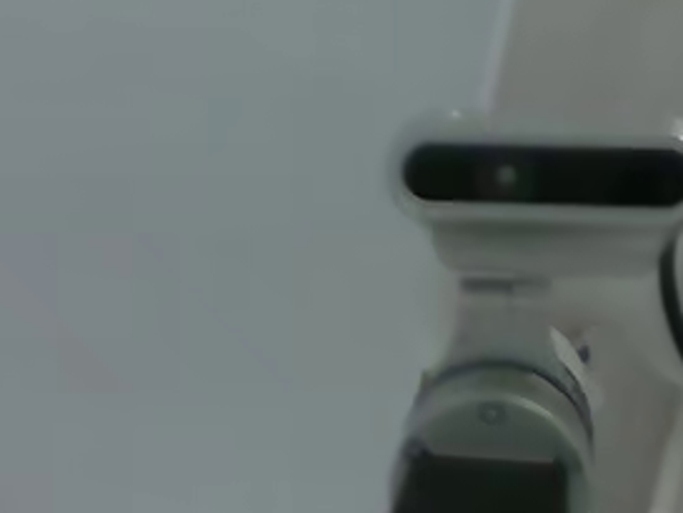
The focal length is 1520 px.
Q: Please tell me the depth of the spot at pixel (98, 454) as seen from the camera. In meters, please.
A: about 0.857 meters
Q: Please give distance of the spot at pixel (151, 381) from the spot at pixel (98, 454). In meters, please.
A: about 0.053 meters
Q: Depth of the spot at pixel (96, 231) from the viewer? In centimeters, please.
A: about 84.3 centimeters
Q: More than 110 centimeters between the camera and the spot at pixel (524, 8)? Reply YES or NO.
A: YES
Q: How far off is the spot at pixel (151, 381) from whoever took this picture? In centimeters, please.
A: about 85.1 centimeters
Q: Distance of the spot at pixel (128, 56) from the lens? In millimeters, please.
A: about 833 millimeters
